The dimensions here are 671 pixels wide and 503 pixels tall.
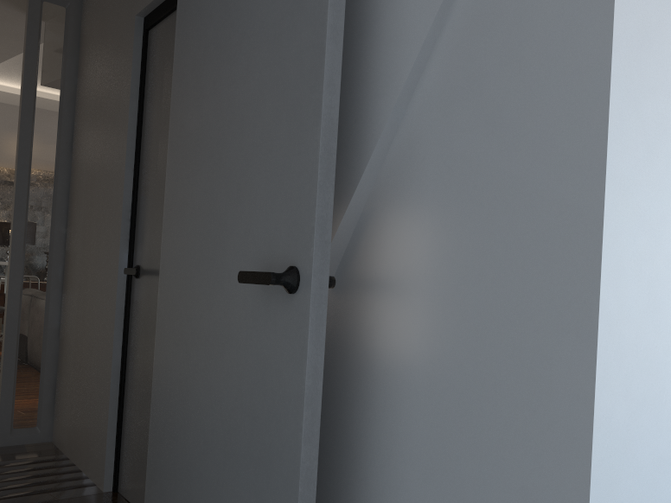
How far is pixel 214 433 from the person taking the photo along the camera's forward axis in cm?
192

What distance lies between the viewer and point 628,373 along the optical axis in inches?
46.2

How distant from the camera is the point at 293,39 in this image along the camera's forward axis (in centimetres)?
171

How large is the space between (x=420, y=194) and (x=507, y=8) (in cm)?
40

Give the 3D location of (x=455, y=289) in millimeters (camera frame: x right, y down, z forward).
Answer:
(229, 73, 1436)

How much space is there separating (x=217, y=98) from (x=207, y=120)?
81 millimetres

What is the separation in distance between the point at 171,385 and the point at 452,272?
1.08 metres

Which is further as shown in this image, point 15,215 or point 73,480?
point 15,215

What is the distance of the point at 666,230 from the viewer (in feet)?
4.03

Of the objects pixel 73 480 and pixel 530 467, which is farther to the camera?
pixel 73 480

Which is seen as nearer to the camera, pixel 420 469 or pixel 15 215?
pixel 420 469

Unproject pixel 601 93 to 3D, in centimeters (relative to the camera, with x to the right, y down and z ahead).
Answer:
(42, -25, 117)

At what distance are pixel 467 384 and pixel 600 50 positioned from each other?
0.63 meters

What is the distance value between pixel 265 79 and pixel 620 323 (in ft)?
3.37

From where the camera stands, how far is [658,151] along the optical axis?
122cm

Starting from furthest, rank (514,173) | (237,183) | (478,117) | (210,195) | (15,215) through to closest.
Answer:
(15,215), (210,195), (237,183), (478,117), (514,173)

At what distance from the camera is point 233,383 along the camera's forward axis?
1842mm

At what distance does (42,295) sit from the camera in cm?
430

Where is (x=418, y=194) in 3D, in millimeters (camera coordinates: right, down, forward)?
(171, -118, 1562)

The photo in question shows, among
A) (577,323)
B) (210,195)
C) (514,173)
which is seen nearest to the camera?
(577,323)

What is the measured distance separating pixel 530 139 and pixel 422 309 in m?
0.42

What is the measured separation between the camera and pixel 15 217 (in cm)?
420

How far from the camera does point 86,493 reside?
3348mm
